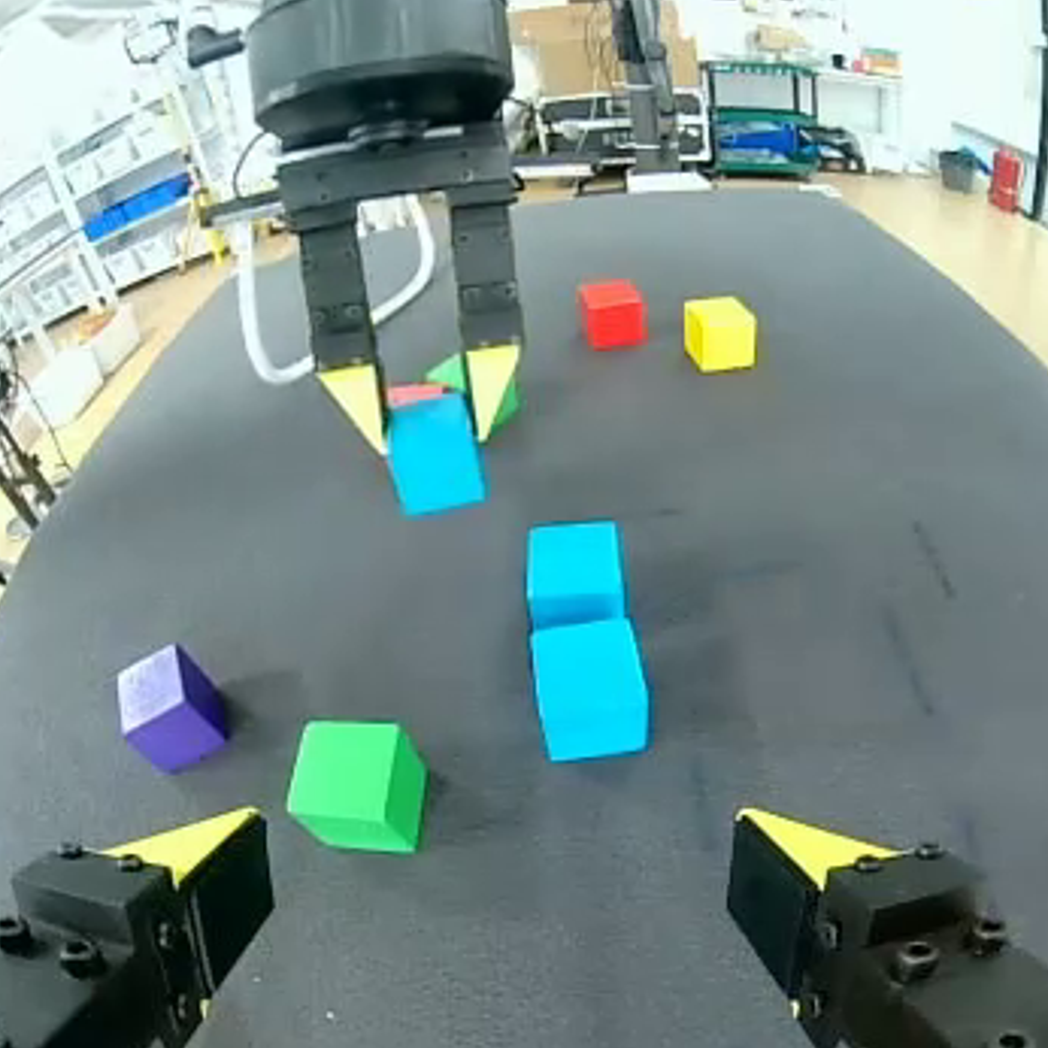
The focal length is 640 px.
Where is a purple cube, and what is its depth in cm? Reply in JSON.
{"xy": [171, 701], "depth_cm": 19.1}
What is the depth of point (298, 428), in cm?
34.8
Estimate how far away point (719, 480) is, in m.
0.265
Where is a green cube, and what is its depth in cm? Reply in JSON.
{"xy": [358, 786], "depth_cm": 16.4}
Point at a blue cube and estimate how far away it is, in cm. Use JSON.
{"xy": [595, 701], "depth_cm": 17.2}
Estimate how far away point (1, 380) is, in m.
1.158
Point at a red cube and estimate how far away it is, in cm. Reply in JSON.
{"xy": [613, 307], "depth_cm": 33.1}
